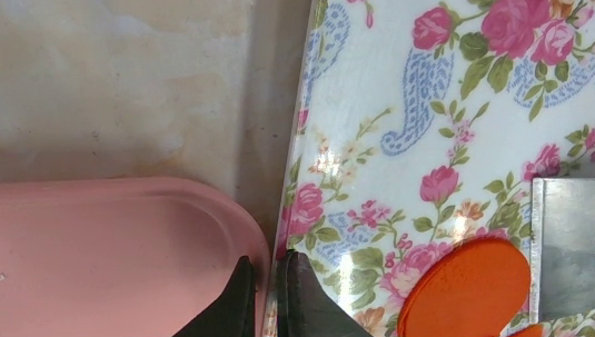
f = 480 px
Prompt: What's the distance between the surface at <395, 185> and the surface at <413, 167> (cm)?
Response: I'd say 0.8 centimeters.

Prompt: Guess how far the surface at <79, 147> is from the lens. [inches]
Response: The camera is 4.8 inches from the surface at <79, 147>.

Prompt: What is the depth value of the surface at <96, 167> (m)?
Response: That's 0.125 meters.

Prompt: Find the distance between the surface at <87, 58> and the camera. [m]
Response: Roughly 0.115 meters.

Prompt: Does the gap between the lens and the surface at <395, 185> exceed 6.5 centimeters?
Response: Yes.

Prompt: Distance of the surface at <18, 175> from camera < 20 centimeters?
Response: Yes.

